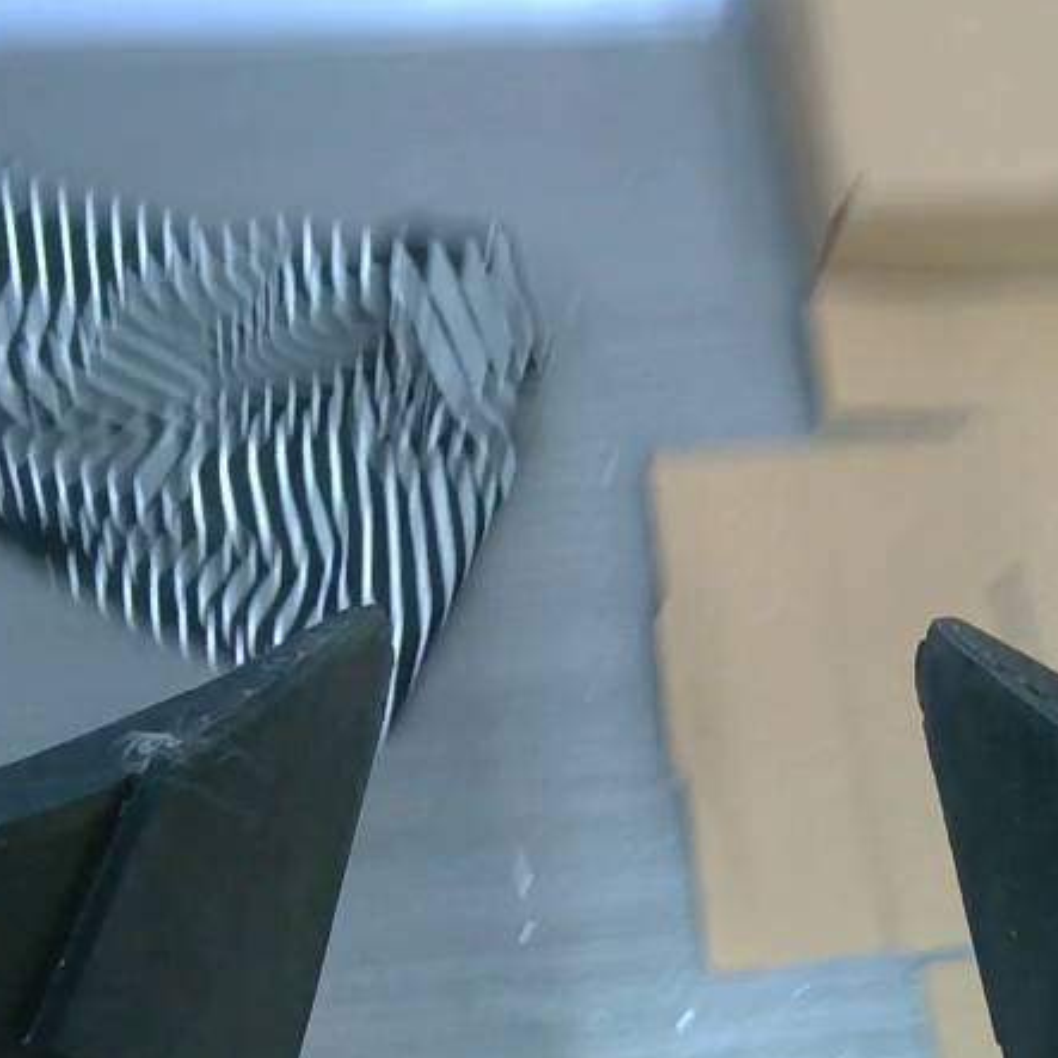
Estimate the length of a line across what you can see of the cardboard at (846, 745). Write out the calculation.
Real span ~ 17.6 cm
Opposite edges: (832, 451), (856, 951)
Span in pixels = sqrt((856 - 832)**2 + (951 - 451)**2) = 501 px
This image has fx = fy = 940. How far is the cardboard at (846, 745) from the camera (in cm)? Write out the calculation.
Depth = focal length * real span / span in pixels = 940 * 17.6 / 501 = 33.0 cm
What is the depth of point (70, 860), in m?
0.070
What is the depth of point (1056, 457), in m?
0.365
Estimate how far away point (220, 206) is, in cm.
39.3
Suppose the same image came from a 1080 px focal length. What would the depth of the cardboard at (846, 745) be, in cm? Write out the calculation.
Depth = focal length * real span / span in pixels = 1080 * 17.6 / 501 = 37.9 cm
